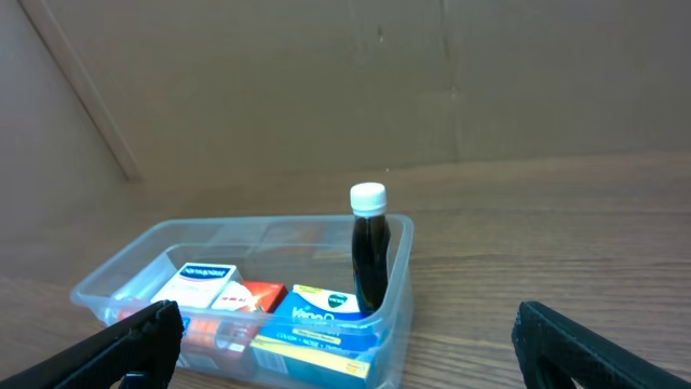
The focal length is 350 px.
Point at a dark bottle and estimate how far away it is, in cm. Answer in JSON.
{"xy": [368, 193], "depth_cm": 28.9}
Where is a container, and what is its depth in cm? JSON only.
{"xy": [288, 250], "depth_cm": 39.0}
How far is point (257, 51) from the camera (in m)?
0.64
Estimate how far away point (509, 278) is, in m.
0.36
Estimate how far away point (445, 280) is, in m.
0.38
